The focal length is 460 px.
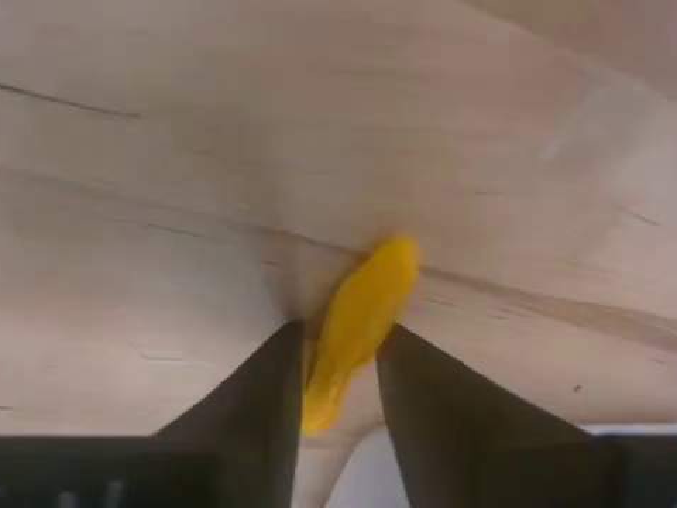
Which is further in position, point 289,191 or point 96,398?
point 96,398

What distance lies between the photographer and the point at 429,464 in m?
0.076

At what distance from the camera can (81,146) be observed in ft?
0.225

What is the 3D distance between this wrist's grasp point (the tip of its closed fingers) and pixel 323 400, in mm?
17

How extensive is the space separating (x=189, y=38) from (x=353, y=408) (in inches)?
4.21

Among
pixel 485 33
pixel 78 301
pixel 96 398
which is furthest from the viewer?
pixel 96 398

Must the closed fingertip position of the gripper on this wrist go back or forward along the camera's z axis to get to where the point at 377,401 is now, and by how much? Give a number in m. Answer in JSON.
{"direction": "forward", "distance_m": 0.023}

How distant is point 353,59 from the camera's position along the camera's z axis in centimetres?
6.5

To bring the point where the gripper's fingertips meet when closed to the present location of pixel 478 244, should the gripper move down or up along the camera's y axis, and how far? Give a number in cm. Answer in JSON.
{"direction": "up", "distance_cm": 2.1}

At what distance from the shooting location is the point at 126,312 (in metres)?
0.096

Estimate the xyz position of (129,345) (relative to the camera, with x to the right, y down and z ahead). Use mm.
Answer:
(-49, 21, 104)

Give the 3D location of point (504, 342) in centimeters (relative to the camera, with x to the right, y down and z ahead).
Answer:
(4.2, 2.2, 11.9)

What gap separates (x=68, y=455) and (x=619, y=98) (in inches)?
3.41

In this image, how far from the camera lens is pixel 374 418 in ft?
0.459

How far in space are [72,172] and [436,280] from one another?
0.238ft

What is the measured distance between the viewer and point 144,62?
0.062 meters

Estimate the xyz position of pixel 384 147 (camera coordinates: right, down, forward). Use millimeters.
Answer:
(7, -17, 76)

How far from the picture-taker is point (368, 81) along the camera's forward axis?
0.222 feet

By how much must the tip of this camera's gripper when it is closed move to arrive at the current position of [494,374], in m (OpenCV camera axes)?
(0.041, 0.014, 0.020)

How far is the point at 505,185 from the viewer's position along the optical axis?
8.4 centimetres

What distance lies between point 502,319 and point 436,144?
5.4cm

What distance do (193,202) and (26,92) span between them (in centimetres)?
2.9

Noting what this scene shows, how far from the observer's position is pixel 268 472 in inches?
2.22

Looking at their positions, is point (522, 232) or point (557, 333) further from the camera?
point (557, 333)

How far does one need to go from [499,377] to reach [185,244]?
0.311ft

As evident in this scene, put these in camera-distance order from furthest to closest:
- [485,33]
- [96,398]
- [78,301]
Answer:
[96,398]
[78,301]
[485,33]

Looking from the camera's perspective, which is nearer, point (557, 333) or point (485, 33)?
point (485, 33)
